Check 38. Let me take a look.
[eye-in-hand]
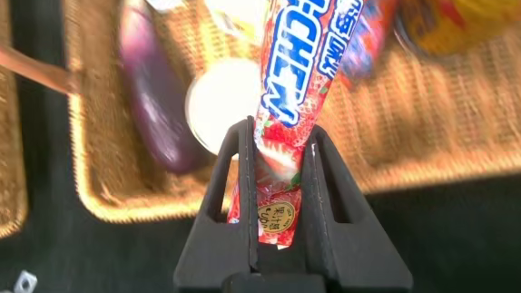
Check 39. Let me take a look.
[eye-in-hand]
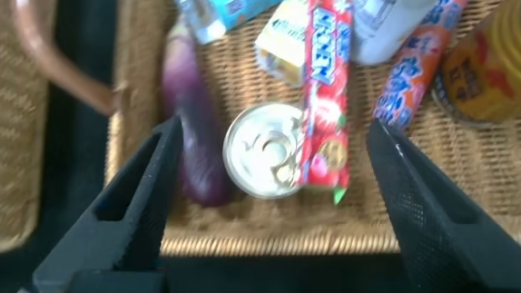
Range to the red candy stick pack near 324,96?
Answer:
18 centimeters.
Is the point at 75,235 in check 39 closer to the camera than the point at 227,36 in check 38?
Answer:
Yes.
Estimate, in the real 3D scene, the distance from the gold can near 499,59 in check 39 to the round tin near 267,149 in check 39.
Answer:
14 centimeters.
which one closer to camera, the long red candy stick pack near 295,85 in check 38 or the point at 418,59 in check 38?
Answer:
The long red candy stick pack near 295,85 in check 38.
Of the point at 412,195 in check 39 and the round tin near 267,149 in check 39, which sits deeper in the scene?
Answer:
The round tin near 267,149 in check 39.
